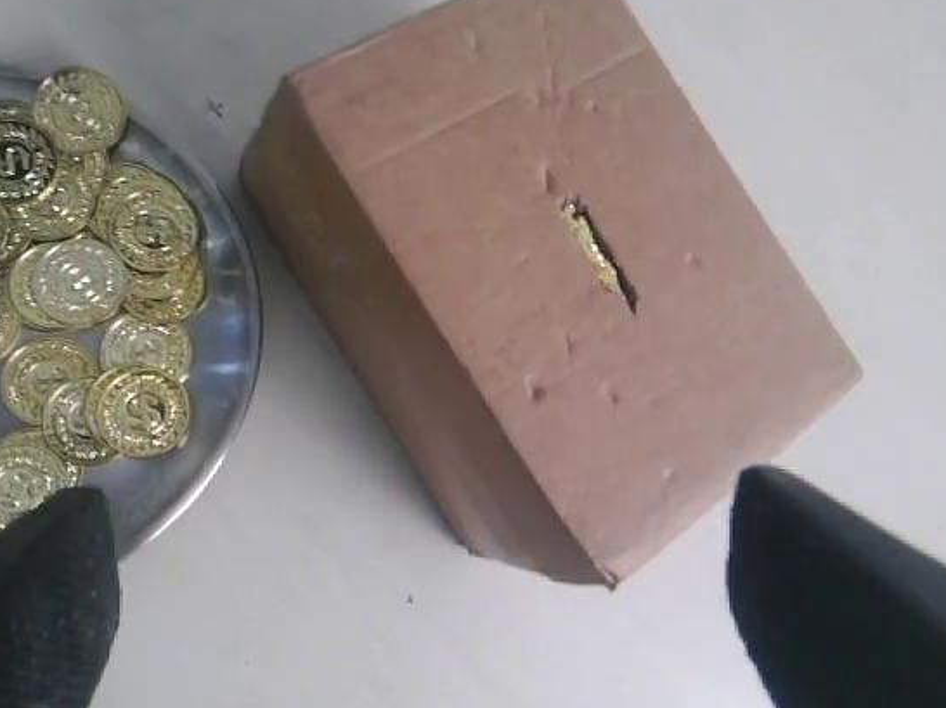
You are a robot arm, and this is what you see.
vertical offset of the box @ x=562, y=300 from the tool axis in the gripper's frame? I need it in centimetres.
2.4 cm down
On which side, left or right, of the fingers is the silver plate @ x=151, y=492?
left
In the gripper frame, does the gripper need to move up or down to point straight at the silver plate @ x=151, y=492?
down
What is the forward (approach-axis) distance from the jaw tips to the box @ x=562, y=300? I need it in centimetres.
16.3 cm
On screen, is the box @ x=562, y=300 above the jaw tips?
yes
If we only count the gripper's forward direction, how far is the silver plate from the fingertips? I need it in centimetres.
17.8 cm
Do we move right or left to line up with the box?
right
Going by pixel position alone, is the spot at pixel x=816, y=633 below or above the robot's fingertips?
below
